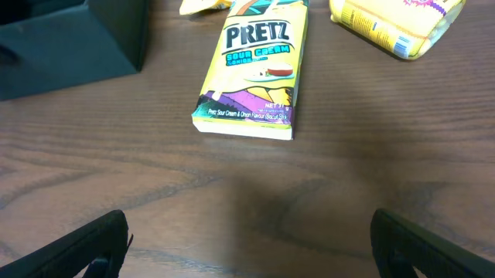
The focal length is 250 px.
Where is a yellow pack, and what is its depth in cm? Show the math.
Location: (248, 96)
Endpoints: (212, 60), (299, 71)
Apparent size = sqrt((299 - 212)**2 + (71 - 60)**2) = 88 px
True size ~ 7.3 cm
Distance = focal length * true size / apparent size = 250 * 7.3 / 88 = 20.7 cm
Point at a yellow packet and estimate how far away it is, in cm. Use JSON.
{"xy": [404, 24], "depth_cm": 19.4}
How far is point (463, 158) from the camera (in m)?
0.174
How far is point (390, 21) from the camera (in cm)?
19.9
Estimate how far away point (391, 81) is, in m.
0.212
